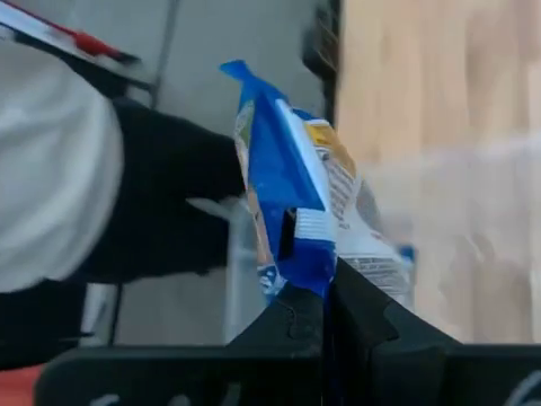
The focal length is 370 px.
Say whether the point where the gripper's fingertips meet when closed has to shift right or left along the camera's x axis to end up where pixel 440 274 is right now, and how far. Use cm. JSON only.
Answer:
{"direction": "right", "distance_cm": 14.2}

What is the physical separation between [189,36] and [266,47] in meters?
0.74

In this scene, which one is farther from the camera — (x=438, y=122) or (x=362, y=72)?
(x=362, y=72)

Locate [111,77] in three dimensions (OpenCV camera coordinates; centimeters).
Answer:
(-108.4, -85.8, 255.2)

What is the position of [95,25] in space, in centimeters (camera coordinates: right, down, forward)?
(-155.9, -158.6, 334.3)

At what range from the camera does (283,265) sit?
90mm

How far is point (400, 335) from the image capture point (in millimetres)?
59

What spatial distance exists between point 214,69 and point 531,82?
80.14 inches

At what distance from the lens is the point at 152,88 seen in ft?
8.37

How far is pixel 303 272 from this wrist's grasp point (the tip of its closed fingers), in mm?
21

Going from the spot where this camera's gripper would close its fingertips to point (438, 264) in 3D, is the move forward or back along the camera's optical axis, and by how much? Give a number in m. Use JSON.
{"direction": "forward", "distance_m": 0.227}

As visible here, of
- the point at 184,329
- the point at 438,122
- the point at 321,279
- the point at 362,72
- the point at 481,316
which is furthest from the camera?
the point at 184,329

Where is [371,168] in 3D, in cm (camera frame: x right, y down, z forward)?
(11.3, -3.8, 40.2)

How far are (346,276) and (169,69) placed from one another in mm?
2637

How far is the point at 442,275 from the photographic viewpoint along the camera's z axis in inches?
13.03

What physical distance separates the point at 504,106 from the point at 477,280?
16.3 cm

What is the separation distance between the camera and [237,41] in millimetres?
2079

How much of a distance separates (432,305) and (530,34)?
269 mm

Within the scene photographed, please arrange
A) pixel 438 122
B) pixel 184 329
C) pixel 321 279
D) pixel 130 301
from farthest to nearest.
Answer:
pixel 130 301 > pixel 184 329 > pixel 438 122 > pixel 321 279

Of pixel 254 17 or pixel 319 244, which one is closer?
pixel 319 244

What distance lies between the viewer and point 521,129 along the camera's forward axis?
0.32 meters

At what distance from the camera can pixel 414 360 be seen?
0.04 meters

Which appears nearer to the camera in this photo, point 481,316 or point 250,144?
point 250,144

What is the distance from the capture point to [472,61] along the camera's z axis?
355 mm

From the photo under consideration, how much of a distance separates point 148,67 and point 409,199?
267.0 centimetres

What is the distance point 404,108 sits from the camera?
39.2 centimetres

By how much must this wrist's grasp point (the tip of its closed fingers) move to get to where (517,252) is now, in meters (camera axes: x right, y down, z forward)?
(0.193, 0.022, 0.189)
